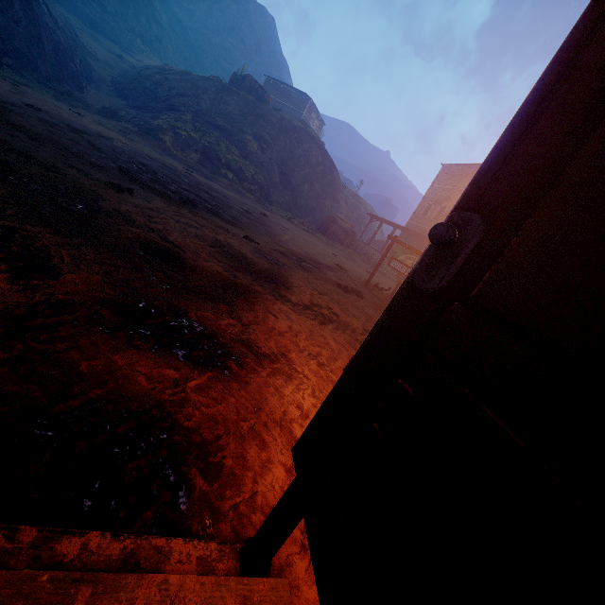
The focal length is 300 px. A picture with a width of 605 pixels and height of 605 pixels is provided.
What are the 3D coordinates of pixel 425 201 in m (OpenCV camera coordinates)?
(12.39, -10.11, 30.38)

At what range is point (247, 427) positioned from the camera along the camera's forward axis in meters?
2.69

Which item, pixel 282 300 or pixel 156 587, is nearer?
pixel 156 587

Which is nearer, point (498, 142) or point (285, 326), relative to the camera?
point (498, 142)

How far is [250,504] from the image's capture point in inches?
82.9

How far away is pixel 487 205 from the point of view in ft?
3.02

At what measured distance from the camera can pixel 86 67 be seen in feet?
89.1

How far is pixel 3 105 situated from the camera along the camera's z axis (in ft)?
29.5

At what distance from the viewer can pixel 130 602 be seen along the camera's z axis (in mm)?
1187

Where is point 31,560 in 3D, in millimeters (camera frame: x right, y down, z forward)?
(-1145, 1089, 1279)

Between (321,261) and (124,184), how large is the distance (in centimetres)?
748

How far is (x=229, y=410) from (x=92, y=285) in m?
2.16

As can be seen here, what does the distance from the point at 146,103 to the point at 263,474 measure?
33515 mm

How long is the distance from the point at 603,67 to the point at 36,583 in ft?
7.86

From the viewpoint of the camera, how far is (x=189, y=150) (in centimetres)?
2119

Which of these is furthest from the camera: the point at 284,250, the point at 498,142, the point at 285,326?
the point at 284,250

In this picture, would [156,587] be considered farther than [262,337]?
No

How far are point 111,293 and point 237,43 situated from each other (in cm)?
8622

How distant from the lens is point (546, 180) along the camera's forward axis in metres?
0.79

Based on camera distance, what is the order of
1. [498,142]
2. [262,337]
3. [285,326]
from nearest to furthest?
1. [498,142]
2. [262,337]
3. [285,326]

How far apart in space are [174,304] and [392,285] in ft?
53.5

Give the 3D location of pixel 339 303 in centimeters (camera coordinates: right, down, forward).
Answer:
(93, 4, 752)

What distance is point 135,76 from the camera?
3067 cm
